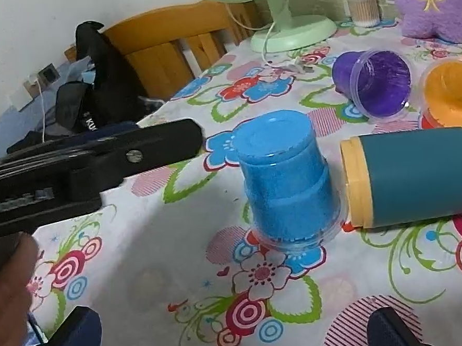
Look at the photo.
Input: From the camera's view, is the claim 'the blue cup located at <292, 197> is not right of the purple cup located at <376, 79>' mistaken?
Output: no
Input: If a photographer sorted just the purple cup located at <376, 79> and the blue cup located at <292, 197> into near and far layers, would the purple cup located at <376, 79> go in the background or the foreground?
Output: the background
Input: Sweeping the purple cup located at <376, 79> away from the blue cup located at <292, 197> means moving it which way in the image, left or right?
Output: right
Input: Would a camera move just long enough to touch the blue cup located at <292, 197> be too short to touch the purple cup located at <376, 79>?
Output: yes
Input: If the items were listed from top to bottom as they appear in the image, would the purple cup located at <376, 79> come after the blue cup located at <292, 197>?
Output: no
